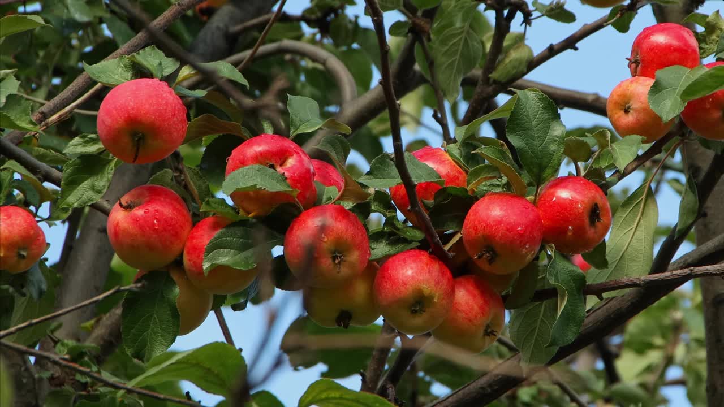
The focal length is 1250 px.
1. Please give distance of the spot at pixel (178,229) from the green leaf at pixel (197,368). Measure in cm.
8.3 cm
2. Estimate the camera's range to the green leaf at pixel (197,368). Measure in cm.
73.2 cm
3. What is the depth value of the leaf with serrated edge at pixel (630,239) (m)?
0.803 m
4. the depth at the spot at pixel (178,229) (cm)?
71.8 cm
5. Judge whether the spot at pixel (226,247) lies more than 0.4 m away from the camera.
yes
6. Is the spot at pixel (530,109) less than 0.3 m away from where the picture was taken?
no
